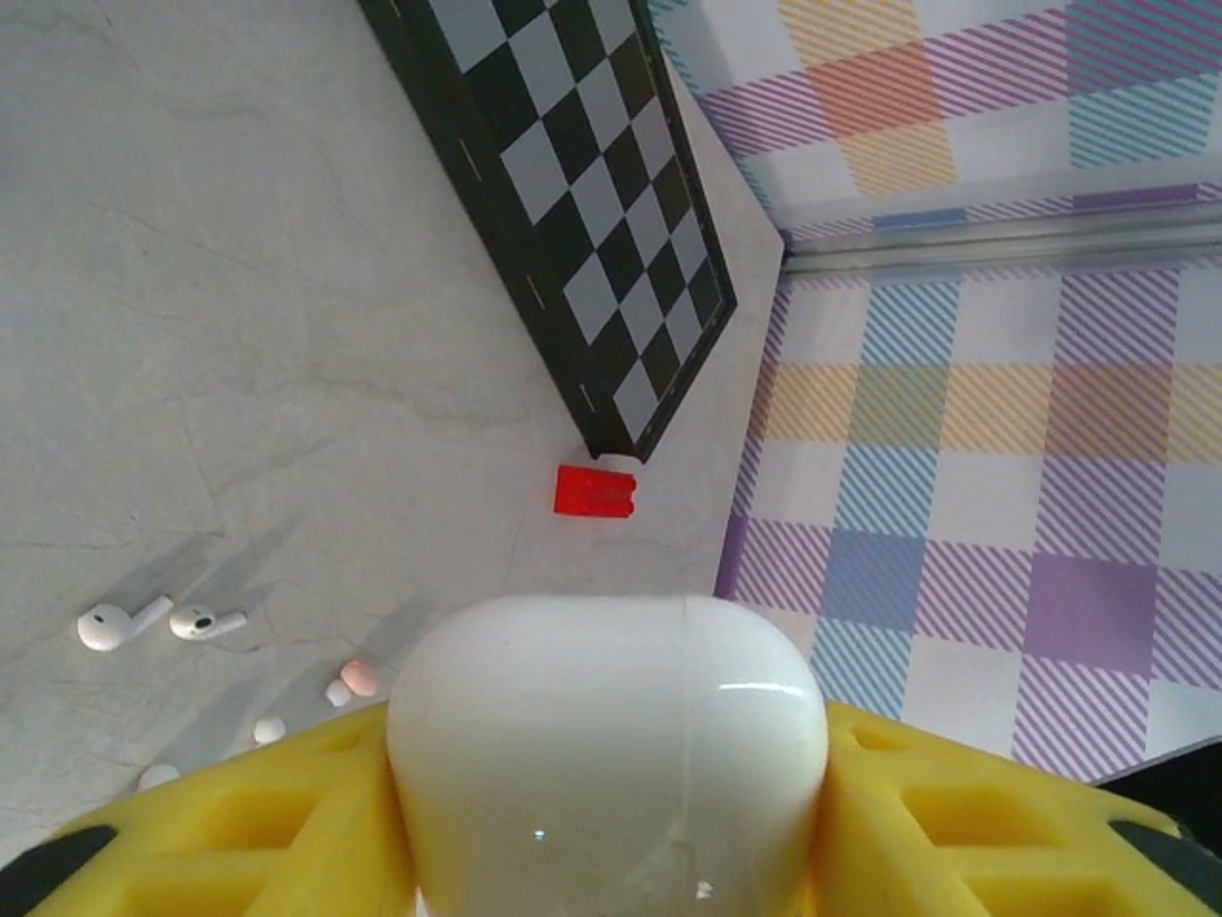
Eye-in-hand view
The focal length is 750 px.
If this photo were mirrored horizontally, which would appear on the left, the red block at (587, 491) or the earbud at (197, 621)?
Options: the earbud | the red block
the red block
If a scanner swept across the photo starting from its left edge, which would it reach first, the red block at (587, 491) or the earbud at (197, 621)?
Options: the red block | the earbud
the earbud
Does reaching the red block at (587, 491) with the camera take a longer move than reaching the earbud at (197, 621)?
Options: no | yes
yes
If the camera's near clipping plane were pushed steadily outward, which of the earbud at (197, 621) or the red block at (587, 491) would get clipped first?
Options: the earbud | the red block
the earbud
